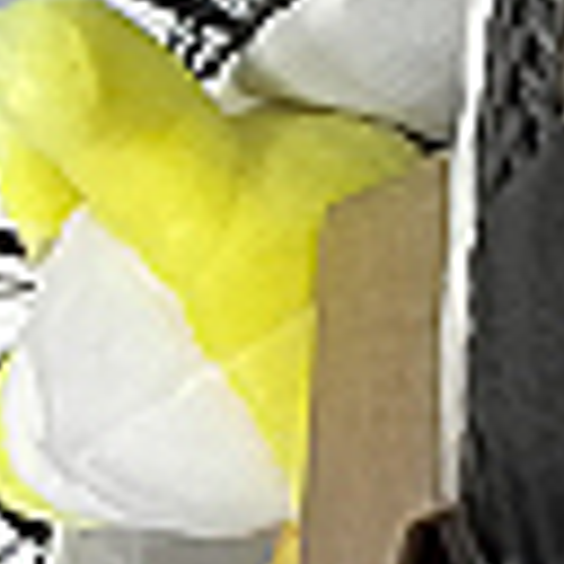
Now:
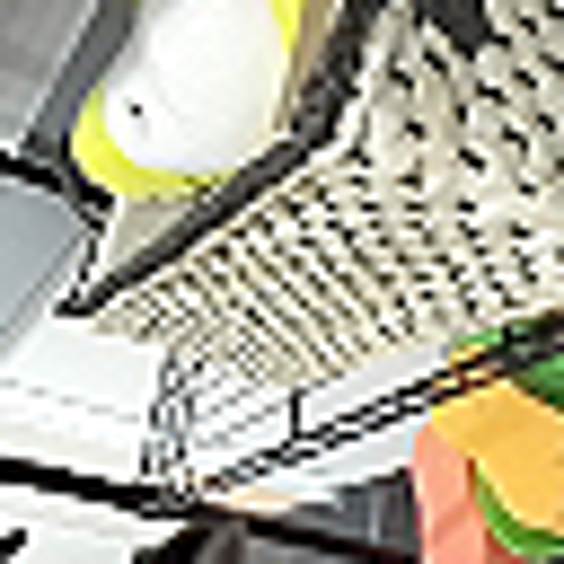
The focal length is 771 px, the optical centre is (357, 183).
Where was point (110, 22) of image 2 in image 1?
out of view
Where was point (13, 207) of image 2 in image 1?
out of view
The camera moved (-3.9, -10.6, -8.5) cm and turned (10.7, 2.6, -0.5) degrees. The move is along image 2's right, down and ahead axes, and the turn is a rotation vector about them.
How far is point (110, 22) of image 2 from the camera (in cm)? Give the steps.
Match in image 1: out of view, so can't triangulate
Depth ≈ 77.8 cm
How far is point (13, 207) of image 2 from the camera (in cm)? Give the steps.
Match in image 1: out of view, so can't triangulate
Depth ≈ 103.8 cm
